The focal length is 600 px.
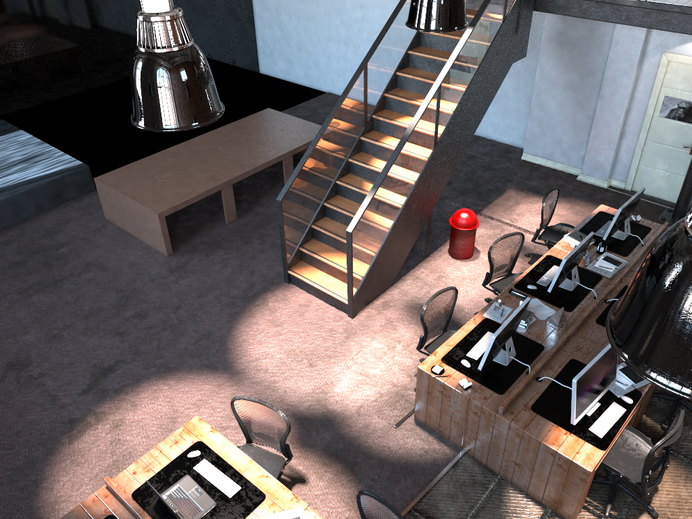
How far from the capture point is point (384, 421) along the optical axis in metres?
6.13

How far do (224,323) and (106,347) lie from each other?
4.59 feet

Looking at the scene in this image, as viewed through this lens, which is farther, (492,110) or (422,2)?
(492,110)

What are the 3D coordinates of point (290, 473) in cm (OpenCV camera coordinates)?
(-52, 202, 566)

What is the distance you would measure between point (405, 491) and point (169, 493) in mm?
2102

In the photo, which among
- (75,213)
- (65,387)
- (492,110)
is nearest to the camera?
(65,387)

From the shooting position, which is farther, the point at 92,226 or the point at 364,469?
the point at 92,226

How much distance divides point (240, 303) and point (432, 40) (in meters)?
4.41

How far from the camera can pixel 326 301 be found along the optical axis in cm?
771

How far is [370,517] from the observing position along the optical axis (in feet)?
14.5

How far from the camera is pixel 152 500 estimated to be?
4642 mm

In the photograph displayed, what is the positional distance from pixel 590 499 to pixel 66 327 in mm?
6163

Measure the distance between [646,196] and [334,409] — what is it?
6.64 metres

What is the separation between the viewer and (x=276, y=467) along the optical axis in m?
5.17

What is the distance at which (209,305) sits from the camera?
772 centimetres

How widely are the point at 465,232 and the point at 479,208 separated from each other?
5.12 ft

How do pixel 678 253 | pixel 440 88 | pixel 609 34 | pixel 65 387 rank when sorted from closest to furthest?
pixel 678 253, pixel 65 387, pixel 440 88, pixel 609 34

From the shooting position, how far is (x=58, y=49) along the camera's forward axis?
11.3 m

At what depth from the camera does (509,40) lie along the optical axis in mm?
7962

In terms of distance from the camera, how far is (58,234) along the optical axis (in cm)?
917

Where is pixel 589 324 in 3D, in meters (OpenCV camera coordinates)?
(2.52, 0.67, 6.21)

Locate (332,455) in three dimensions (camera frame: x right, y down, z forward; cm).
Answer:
(-13, 191, 582)
